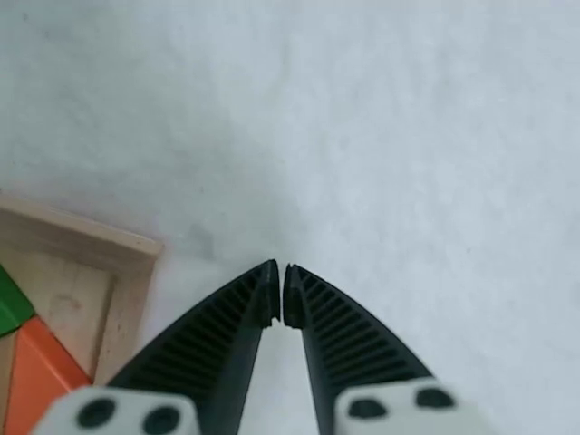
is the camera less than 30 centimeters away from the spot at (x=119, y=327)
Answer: yes
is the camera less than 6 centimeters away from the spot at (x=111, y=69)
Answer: no
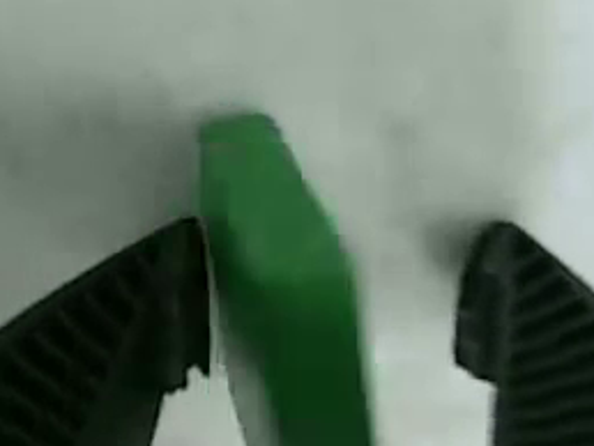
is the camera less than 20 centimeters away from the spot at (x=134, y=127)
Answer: yes
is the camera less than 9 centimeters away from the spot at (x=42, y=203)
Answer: no
